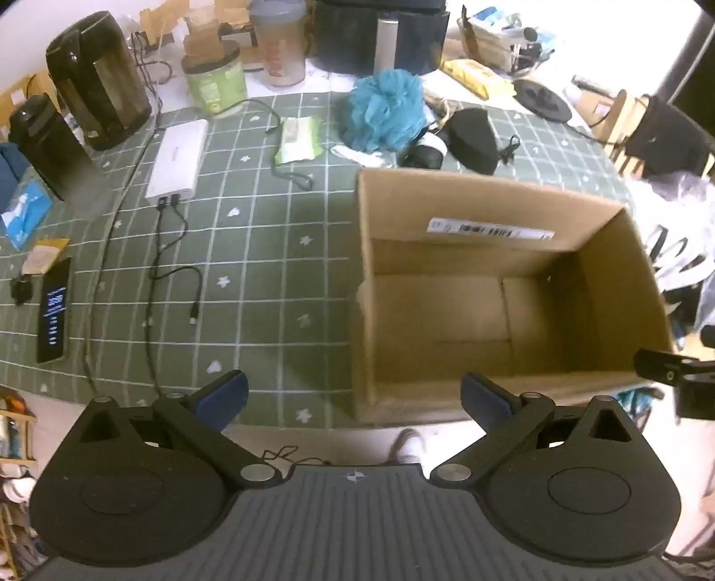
<question>Depth to pixel <485, 210>, please.
(A) 17.0 centimeters (B) 11.6 centimeters (C) 25.0 centimeters</question>
<answer>(C) 25.0 centimeters</answer>
<question>Depth to pixel <184, 167>, please.
(A) 40.5 centimeters (B) 23.8 centimeters</question>
<answer>(A) 40.5 centimeters</answer>
<question>Depth to pixel <496, 79>, please.
(A) 51.2 centimeters (B) 88.0 centimeters</question>
<answer>(A) 51.2 centimeters</answer>
<question>Depth to pixel <544, 321>, please.
(A) 7.8 centimeters (B) 75.4 centimeters (C) 35.5 centimeters (D) 16.7 centimeters</question>
<answer>(C) 35.5 centimeters</answer>
<question>Depth to pixel <624, 158>, please.
(A) 11.1 centimeters (B) 33.0 centimeters (C) 19.1 centimeters (D) 57.0 centimeters</question>
<answer>(D) 57.0 centimeters</answer>
<question>Depth to pixel <246, 457>, please.
(A) 6.4 centimeters (B) 3.4 centimeters</question>
<answer>(A) 6.4 centimeters</answer>
<question>Let me check the distance from pixel <97, 147> to pixel <496, 79>.
(A) 38.0 centimeters (B) 167.0 centimeters (C) 79.7 centimeters</question>
<answer>(C) 79.7 centimeters</answer>
<question>i need the depth for pixel <97, 147>
(A) 23.0 centimeters (B) 45.0 centimeters</question>
<answer>(B) 45.0 centimeters</answer>
